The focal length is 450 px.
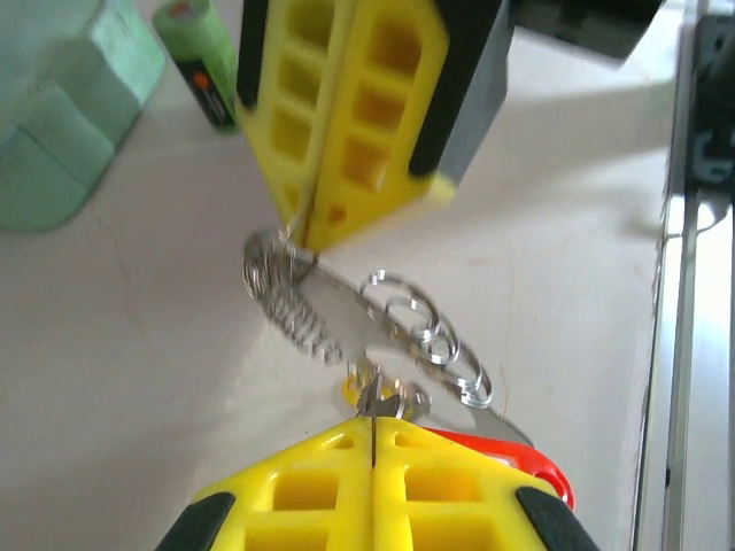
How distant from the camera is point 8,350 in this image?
350mm

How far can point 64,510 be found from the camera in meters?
0.285

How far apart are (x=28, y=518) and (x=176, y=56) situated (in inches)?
13.56

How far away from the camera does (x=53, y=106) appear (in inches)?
14.57

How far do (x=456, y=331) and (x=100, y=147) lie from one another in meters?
0.366

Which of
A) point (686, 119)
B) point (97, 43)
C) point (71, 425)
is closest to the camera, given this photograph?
point (71, 425)

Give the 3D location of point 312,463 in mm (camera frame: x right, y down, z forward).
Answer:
(-9, 31, 73)

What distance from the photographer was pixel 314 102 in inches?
4.09

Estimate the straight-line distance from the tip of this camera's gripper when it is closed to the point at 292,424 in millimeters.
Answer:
213

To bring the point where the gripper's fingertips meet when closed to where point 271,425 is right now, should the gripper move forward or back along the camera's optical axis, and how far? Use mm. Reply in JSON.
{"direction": "forward", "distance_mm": 199}

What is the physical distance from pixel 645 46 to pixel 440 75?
0.438 m

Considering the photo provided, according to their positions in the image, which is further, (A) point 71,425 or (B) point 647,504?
(A) point 71,425

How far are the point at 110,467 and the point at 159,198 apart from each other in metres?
0.226

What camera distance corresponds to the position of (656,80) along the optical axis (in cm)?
38.4

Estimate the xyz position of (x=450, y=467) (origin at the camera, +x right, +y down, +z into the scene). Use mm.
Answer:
(13, 31, 71)

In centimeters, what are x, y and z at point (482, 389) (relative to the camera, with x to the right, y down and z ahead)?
(7.2, 7.3, 28.5)

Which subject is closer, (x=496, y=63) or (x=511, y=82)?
(x=496, y=63)

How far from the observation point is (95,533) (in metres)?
0.276

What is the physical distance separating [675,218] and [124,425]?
413mm

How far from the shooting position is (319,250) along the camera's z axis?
0.111 m

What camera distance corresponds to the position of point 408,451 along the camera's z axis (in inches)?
2.97

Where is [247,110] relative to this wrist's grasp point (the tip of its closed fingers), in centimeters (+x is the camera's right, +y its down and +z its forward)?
(-2.9, -7.2, 0.8)

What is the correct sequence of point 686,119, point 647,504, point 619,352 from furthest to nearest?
point 686,119 > point 619,352 > point 647,504

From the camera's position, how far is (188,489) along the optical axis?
280 mm

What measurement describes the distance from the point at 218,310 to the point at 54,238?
18.7cm

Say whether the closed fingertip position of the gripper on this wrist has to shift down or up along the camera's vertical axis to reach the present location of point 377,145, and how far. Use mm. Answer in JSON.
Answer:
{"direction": "up", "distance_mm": 62}
